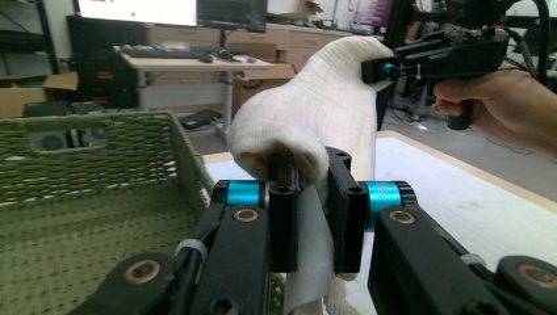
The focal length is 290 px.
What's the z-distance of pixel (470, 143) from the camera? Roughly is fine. ~282 centimeters.
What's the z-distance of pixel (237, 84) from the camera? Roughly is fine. ~249 centimeters.
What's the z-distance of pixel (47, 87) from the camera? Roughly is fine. ~204 centimeters.
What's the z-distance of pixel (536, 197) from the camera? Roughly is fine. ~59 centimeters.
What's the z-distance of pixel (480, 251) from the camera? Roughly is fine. ~40 centimeters.
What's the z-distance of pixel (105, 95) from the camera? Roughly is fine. ~247 centimeters.
